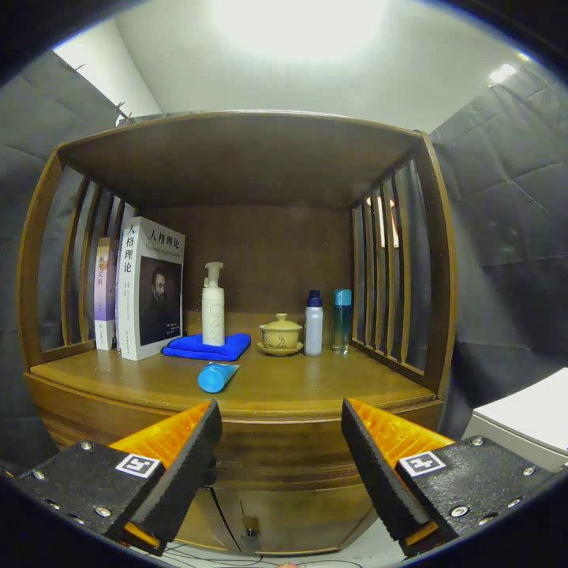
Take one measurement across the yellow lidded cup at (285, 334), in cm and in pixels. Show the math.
Actual size ~ 7.0 cm
Opposite edges: (261, 334), (300, 334)
Size in pixels = 300 - 261 = 39 px
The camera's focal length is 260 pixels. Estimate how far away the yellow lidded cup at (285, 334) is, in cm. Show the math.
Depth = focal length * actual size / size in pixels = 260 * 7.0 / 39 = 46.7 cm
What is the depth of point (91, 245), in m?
0.379
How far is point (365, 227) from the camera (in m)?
0.506
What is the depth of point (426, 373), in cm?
26.8
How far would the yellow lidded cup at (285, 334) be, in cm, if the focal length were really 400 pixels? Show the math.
Depth = focal length * actual size / size in pixels = 400 * 7.0 / 39 = 71.8 cm
